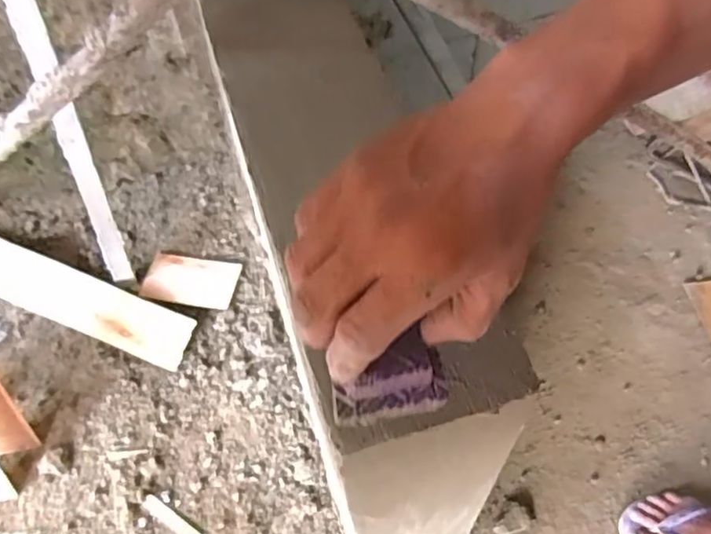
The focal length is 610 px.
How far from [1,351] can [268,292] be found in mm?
510

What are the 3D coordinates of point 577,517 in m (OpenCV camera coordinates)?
(0.364, 0.412, 0.950)

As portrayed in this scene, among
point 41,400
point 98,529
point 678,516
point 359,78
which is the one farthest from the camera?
point 41,400

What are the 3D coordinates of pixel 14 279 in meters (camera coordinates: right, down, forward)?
(-0.656, 0.026, 1.235)

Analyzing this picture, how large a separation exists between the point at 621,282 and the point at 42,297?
114.6 centimetres

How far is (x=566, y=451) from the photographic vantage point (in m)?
1.013

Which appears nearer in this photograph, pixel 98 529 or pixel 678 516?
pixel 678 516

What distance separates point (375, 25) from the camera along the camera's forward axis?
3.548ft

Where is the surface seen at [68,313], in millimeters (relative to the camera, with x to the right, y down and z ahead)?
(-546, 92, 1209)

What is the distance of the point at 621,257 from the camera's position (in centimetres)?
123.9

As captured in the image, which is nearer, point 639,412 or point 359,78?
point 359,78

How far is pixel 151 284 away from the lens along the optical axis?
1224 mm

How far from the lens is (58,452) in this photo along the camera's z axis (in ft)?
3.485

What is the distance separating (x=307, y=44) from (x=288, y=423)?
2.225ft

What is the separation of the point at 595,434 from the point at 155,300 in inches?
33.73

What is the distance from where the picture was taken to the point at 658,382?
108.3 cm

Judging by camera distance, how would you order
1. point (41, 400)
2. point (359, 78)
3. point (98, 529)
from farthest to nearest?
point (41, 400)
point (98, 529)
point (359, 78)

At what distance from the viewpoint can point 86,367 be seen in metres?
1.154

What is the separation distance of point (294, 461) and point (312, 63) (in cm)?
68.5

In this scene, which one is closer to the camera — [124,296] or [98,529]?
[98,529]

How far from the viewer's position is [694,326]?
1143 mm

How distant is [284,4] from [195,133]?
732 millimetres

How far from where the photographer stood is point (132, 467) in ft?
3.419
